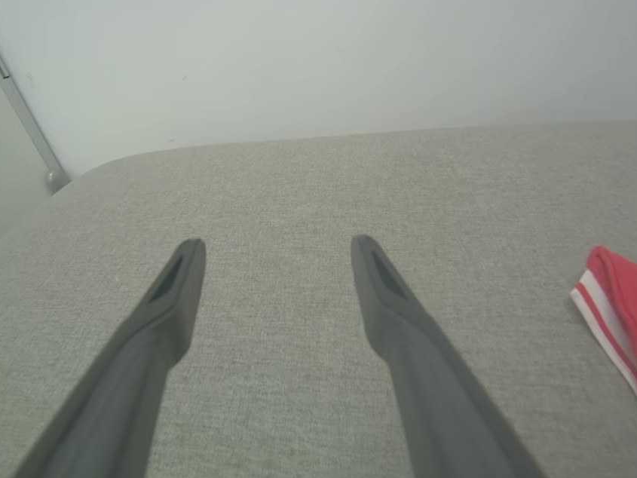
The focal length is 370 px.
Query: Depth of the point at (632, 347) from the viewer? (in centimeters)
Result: Looks like 18cm.
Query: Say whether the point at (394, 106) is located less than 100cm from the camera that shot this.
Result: Yes.
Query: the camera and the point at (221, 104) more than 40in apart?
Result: No.
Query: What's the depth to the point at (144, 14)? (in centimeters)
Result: Looks like 56cm.
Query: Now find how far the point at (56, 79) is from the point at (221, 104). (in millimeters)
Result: 341mm or so.
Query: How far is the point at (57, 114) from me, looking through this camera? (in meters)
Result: 0.71m.
